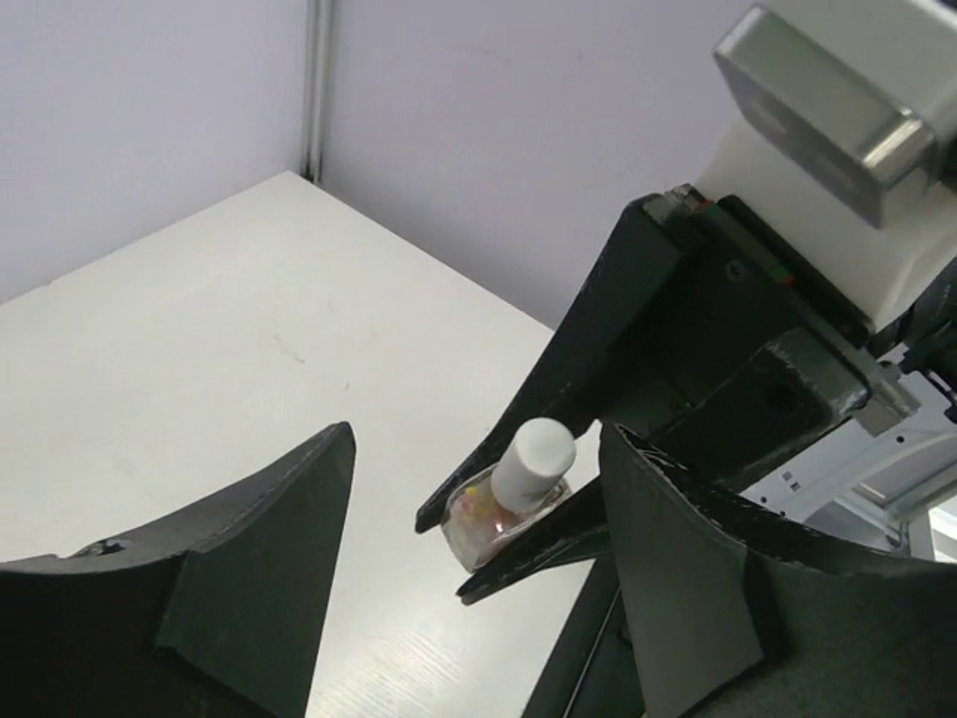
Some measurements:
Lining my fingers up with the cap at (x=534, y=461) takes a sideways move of 0.6 in to the right.
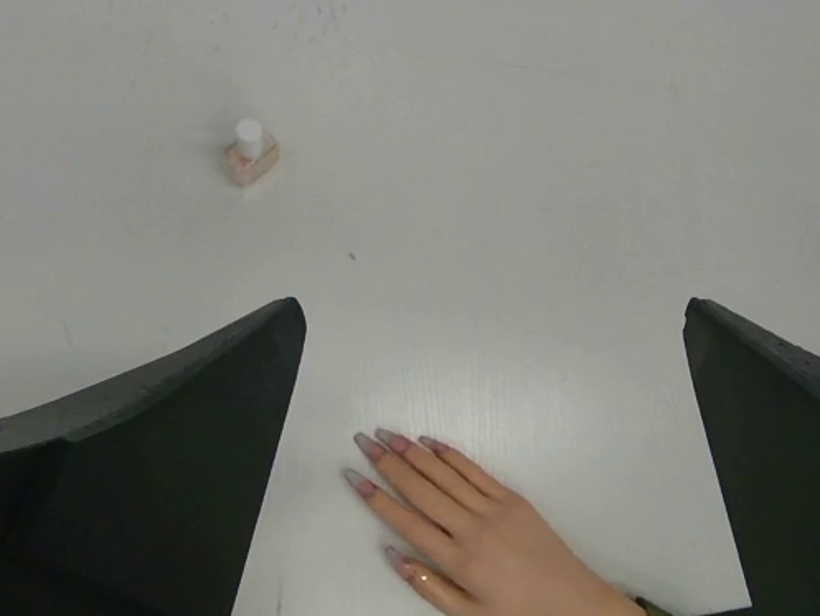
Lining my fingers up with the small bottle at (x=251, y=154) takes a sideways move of 6.6 in to the left.
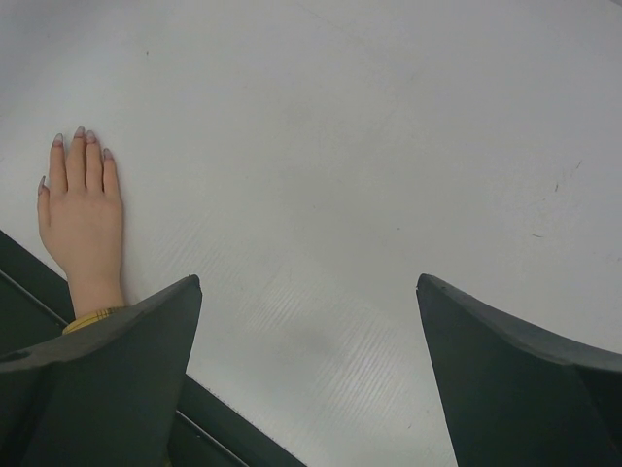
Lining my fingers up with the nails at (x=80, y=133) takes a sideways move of 10.6 in to the left.
